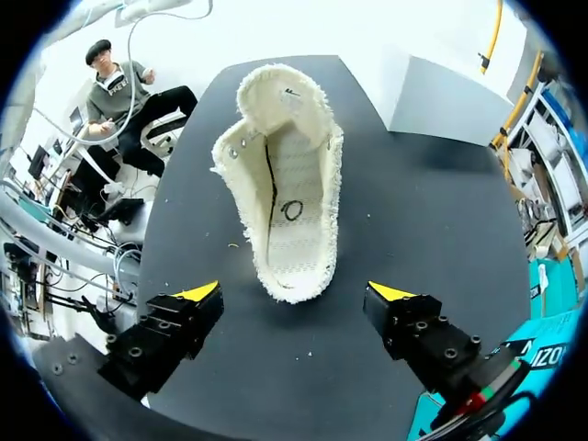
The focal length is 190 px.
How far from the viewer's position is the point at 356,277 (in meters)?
0.186

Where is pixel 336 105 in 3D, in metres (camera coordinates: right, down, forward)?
(0.072, -0.204, 0.301)

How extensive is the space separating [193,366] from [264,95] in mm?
294

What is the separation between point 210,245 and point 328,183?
0.153m

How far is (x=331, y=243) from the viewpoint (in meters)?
0.151

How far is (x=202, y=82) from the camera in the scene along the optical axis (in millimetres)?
1244

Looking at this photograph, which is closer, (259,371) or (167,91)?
(259,371)

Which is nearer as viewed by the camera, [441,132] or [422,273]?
[422,273]

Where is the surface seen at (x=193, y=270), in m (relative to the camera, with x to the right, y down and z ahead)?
(-0.121, 0.061, 0.200)

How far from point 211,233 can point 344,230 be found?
0.154 metres

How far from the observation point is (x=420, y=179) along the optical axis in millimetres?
228

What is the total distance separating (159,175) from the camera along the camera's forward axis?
3.667 ft

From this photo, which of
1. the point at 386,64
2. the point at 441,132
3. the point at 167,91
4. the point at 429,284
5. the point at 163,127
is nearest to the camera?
the point at 429,284

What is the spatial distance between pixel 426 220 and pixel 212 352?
0.297 meters

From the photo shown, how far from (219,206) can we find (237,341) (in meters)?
0.162

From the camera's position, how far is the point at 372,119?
0.281m

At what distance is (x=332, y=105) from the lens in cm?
30.1

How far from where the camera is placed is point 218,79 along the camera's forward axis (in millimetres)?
408

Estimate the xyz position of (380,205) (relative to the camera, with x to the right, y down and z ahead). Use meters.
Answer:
(0.101, -0.016, 0.217)

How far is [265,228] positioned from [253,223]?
29 millimetres

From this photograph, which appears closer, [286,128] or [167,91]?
[286,128]

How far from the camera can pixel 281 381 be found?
0.482ft

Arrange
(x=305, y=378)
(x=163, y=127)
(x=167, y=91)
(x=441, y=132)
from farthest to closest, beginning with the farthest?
(x=163, y=127)
(x=167, y=91)
(x=441, y=132)
(x=305, y=378)
